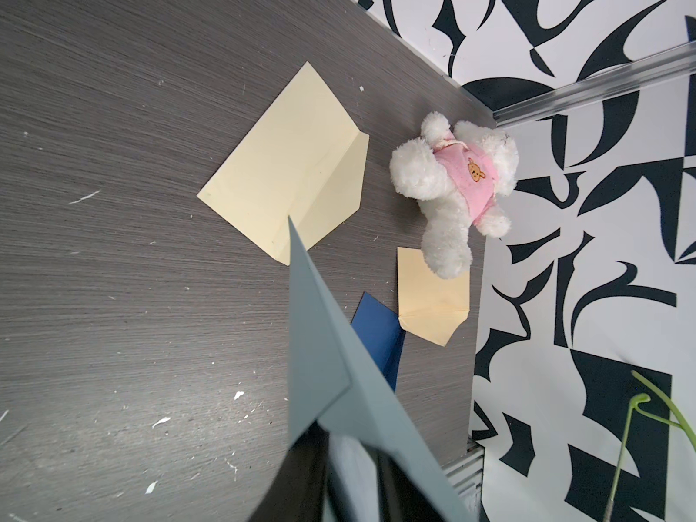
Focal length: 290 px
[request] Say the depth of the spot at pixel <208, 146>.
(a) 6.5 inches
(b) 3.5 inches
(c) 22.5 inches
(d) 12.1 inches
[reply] (d)
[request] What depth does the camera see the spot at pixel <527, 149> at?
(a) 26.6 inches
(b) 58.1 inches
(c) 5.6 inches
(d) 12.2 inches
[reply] (a)
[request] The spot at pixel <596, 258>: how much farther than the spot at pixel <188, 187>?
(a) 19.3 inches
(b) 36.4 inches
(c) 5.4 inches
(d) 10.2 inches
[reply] (d)
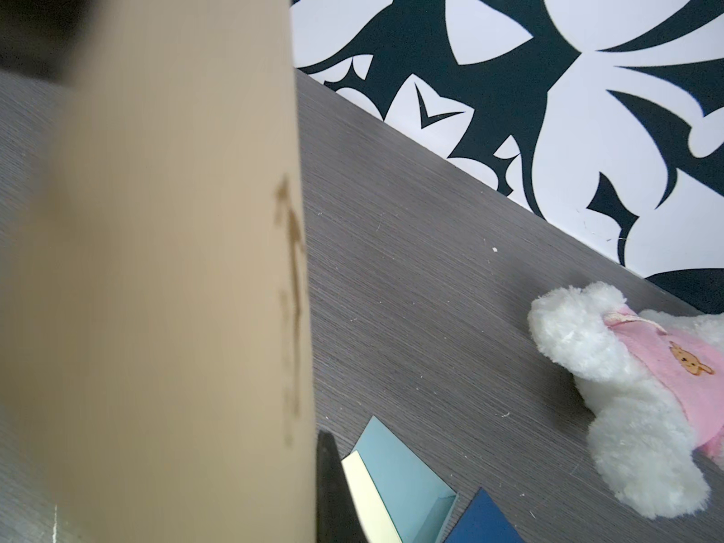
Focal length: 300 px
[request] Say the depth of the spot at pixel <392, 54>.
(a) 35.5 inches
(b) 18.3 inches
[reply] (b)
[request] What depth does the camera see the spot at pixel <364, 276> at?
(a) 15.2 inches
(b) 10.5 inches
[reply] (a)
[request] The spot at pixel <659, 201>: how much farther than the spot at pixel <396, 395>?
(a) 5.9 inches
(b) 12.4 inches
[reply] (a)
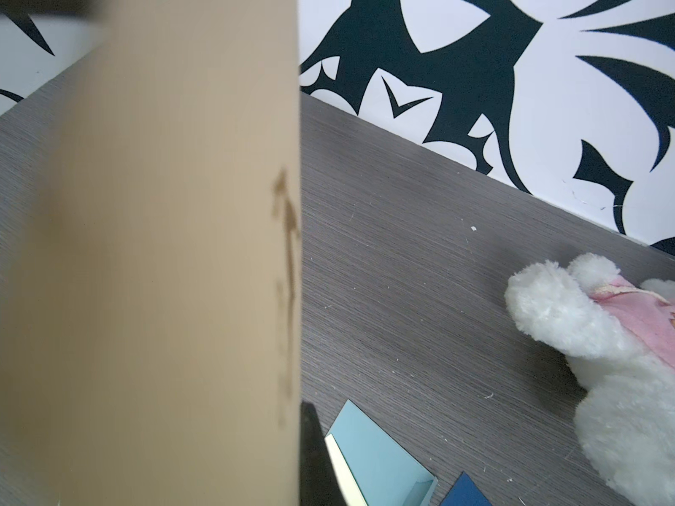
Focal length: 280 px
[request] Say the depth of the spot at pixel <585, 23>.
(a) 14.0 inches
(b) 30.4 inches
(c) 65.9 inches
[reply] (a)
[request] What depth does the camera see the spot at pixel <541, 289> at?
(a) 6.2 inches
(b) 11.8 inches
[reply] (b)
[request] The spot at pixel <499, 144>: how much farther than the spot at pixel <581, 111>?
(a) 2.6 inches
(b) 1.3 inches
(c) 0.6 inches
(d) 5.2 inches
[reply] (a)
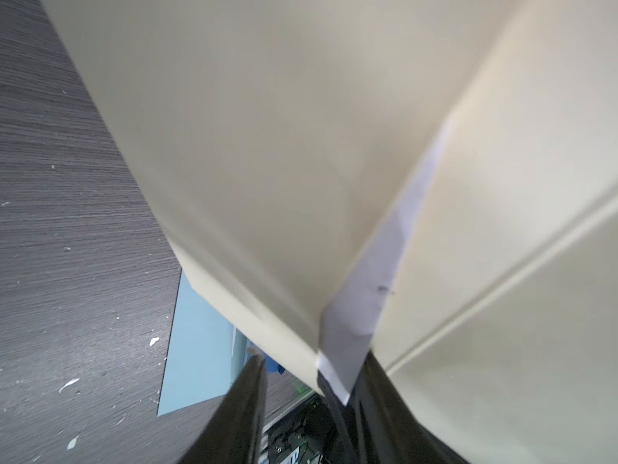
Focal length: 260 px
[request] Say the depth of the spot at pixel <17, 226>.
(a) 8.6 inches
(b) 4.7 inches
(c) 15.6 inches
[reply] (a)
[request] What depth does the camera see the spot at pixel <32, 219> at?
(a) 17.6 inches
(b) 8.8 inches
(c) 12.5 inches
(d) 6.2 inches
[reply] (b)
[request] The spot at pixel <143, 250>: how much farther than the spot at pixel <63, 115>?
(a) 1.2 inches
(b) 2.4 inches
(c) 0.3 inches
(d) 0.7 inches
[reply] (b)
